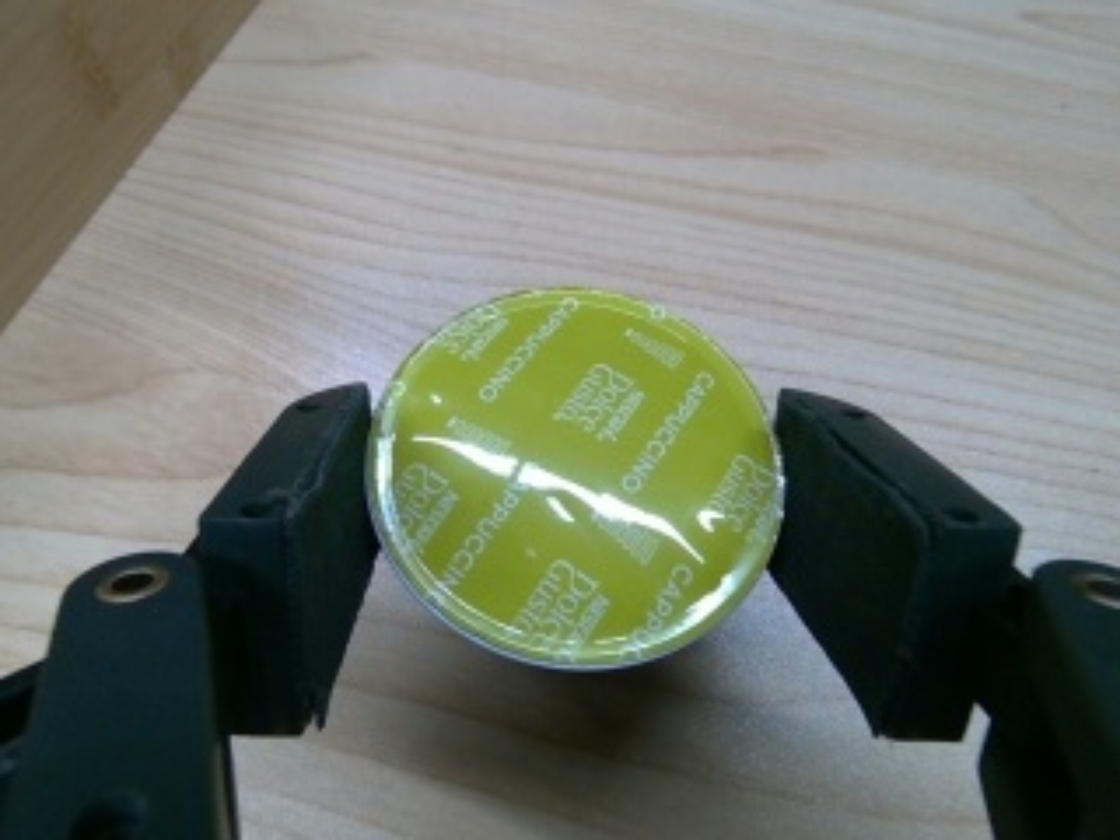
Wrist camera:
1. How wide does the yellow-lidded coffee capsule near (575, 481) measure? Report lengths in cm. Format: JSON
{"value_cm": 4.6}
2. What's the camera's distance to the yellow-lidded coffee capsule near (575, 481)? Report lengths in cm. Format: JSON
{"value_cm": 8.4}
